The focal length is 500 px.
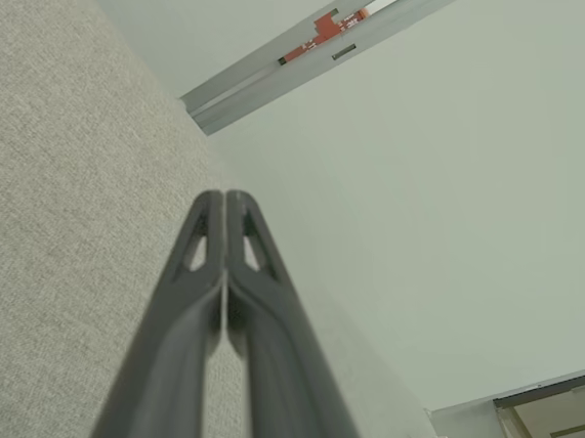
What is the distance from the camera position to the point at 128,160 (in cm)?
29.0

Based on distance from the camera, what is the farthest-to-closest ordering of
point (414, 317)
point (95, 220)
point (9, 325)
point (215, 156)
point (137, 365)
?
point (414, 317) > point (215, 156) > point (95, 220) > point (9, 325) > point (137, 365)

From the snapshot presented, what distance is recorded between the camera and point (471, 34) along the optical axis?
699 millimetres

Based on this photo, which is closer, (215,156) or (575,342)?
(215,156)

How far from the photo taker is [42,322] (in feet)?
0.63

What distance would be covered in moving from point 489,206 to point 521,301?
262 mm

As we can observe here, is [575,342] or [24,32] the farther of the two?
[575,342]

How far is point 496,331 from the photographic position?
43.35 inches

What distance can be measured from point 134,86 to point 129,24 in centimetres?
37.6

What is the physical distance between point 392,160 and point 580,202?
12.83 inches

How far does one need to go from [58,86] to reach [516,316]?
102.6cm

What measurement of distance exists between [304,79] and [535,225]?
487mm

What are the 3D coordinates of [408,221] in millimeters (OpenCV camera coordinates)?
(195, 2, 903)

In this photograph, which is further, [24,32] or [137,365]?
[24,32]

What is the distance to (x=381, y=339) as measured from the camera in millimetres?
1104

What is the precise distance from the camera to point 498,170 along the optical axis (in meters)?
0.84

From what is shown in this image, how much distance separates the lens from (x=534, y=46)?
717mm

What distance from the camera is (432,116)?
2.541ft

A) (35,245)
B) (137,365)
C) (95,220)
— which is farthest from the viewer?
(95,220)

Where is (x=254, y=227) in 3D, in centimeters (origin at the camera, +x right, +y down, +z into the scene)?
(-0.7, 0.2, 9.6)

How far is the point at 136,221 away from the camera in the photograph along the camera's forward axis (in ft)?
0.89

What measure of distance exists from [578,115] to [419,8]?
0.992ft

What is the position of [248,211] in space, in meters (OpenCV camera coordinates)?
(-0.009, -0.002, 0.097)
